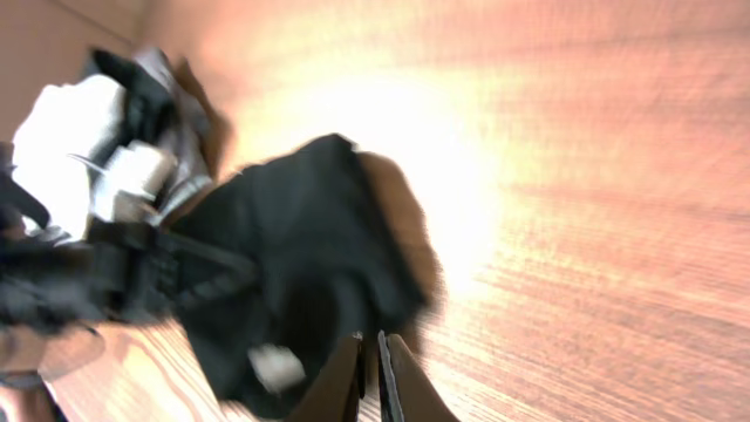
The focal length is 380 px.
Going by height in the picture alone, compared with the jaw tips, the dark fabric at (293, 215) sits higher.
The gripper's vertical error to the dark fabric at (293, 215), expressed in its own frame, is 6.8 cm down.
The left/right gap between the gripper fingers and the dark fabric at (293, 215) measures 6.8 cm left.
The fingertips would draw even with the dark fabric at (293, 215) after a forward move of 22.3 cm.
